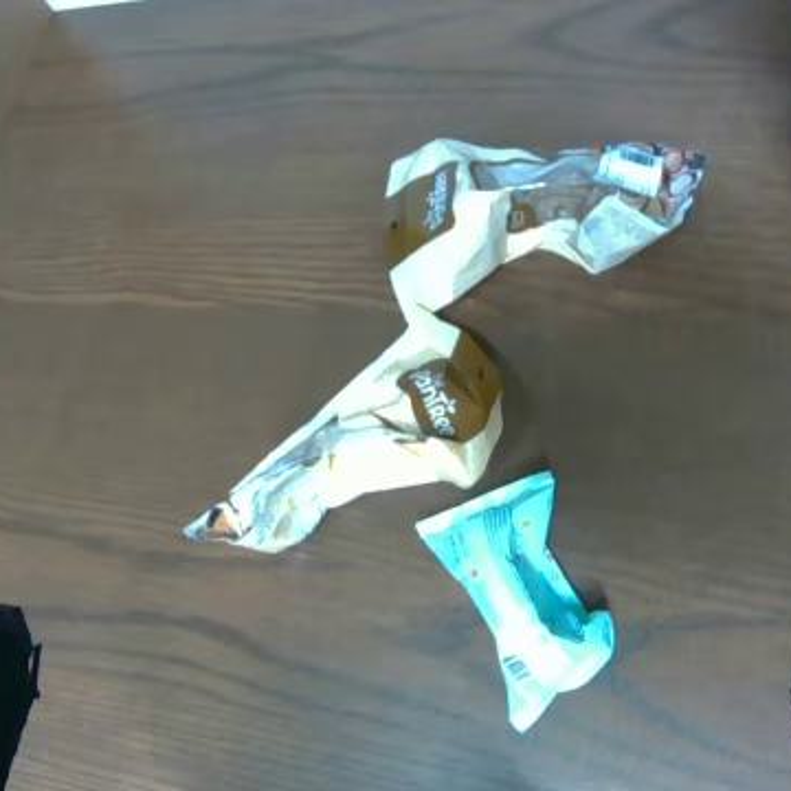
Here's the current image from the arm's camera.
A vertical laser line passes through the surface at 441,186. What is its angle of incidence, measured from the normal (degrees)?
Approx. 29°
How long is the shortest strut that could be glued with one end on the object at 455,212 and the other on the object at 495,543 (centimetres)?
Approx. 13.0cm
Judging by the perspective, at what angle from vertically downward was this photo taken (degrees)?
Approx. 25°
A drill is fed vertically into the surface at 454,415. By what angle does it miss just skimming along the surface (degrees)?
Approx. 77°
